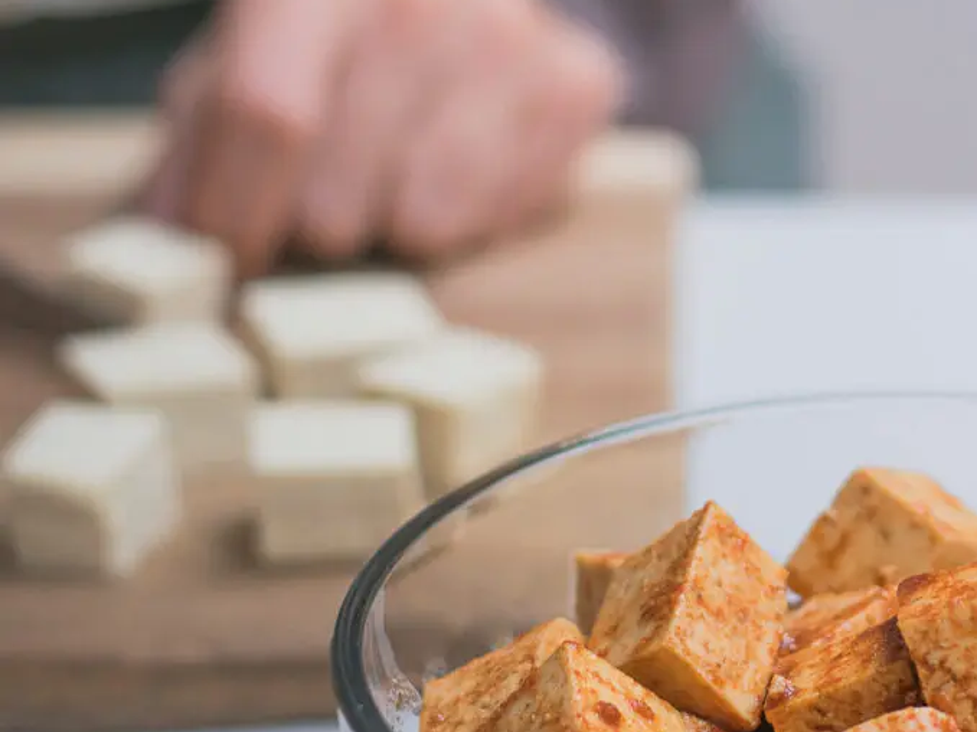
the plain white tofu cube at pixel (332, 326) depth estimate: 484 mm
